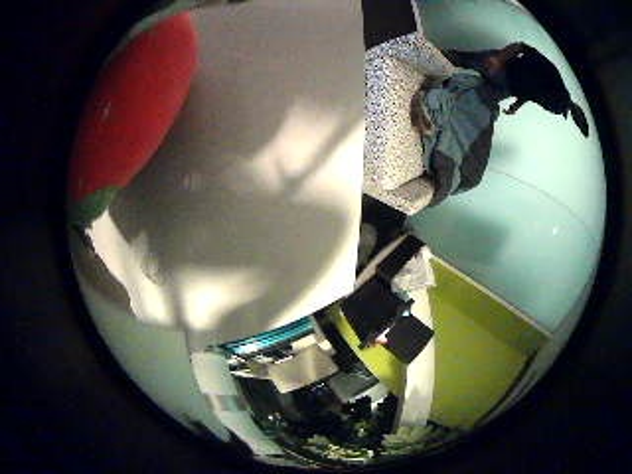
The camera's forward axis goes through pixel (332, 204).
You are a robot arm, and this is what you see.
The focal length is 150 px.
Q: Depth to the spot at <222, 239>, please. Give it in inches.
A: Its depth is about 4.0 in.
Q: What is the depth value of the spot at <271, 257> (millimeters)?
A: Roughly 135 mm.
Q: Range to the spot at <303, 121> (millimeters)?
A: 106 mm.
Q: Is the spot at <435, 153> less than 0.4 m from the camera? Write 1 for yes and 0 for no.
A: 0
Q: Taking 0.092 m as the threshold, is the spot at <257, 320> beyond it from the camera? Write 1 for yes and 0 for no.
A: 1
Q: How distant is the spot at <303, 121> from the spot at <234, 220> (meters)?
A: That's roughly 0.095 m.
